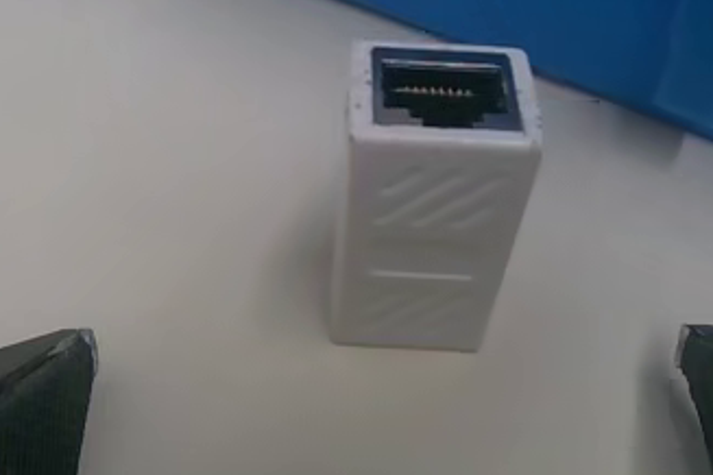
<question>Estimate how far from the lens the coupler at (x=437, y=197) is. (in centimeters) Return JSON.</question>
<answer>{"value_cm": 9.3}</answer>
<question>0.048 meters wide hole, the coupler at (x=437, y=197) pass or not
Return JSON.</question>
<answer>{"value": true}</answer>
